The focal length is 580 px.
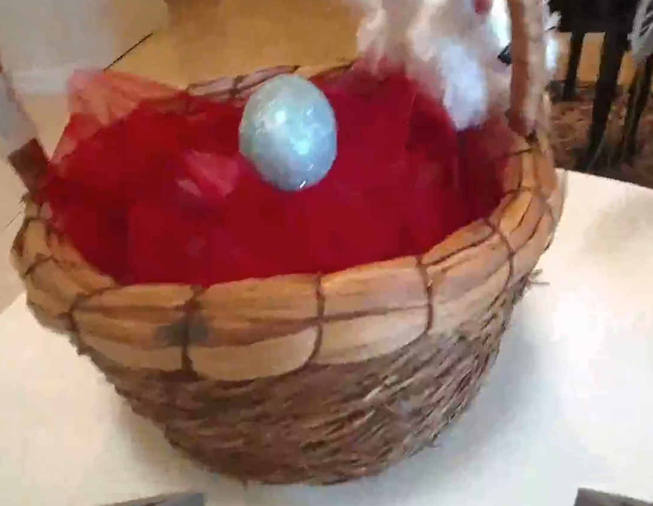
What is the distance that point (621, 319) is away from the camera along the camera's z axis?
33.2 centimetres

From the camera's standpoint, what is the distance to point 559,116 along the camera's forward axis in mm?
2209

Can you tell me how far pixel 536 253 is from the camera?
8.55 inches

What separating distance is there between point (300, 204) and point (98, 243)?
0.09 m

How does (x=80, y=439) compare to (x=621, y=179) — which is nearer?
(x=80, y=439)

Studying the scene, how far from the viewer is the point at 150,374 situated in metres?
0.20

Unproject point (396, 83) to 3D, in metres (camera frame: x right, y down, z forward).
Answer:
(0.034, -0.084, 0.290)

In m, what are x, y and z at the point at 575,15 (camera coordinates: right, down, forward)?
(0.467, -0.461, 1.078)

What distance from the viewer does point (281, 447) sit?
234mm

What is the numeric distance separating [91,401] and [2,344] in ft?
0.30

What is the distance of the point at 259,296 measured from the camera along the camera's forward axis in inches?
7.20

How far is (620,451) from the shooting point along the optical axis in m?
0.26

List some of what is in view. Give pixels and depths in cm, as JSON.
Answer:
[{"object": "upright woven basket", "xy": [286, 327], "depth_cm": 18.0}, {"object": "glittery silver-blue egg", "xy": [290, 130], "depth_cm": 23.8}]

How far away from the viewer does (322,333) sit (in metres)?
0.18

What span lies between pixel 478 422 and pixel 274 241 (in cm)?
14.4

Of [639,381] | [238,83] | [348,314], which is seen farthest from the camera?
[238,83]

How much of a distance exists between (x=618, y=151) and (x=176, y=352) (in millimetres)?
1936

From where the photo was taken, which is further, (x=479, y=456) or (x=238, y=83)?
(x=238, y=83)
